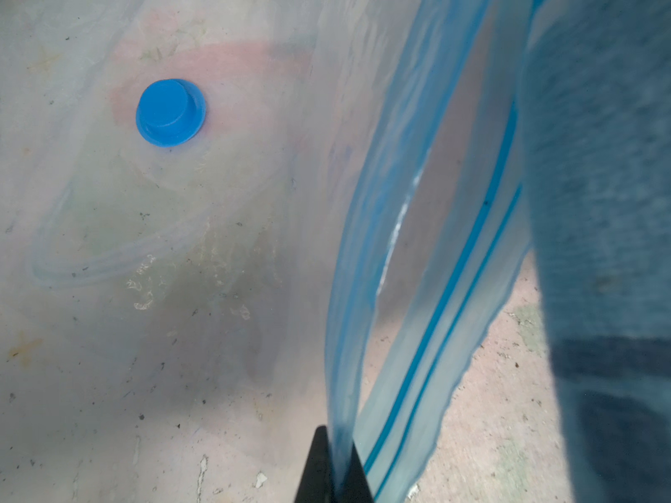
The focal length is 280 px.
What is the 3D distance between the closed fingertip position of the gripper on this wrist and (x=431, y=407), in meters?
0.103

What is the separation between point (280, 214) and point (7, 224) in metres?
0.202

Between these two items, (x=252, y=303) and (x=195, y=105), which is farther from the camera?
(x=195, y=105)

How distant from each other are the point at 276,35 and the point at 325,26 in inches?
1.53

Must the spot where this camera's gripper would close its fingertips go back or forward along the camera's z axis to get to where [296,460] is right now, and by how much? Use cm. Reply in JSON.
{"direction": "forward", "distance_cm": 7.2}

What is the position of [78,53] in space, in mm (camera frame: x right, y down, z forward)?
(-206, -149, 233)

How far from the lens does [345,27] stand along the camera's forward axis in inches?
8.91

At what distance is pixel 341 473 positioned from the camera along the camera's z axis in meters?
0.069

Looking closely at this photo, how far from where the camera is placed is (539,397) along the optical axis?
16.7cm

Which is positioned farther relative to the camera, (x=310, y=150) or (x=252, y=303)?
(x=310, y=150)

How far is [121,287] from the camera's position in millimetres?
192

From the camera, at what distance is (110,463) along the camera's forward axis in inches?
6.65

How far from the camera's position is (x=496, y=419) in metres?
0.165

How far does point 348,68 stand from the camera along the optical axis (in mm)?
219

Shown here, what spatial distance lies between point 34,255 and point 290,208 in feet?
0.611

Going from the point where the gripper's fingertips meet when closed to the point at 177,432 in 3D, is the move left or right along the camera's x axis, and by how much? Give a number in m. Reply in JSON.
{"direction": "left", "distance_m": 0.099}

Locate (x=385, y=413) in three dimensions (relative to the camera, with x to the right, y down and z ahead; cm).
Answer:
(3.1, 9.4, 16.9)

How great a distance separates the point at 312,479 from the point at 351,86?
0.224 metres

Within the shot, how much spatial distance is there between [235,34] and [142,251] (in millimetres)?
172

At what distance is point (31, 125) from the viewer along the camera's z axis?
0.221 metres

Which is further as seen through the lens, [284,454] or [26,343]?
[26,343]

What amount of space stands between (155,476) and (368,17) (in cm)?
33.4

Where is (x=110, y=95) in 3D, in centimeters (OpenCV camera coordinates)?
(-17.4, -11.2, 22.3)

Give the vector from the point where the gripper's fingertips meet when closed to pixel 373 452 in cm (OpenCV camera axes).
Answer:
(2.4, 5.8, 7.3)

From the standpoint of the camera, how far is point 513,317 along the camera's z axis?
6.97 inches
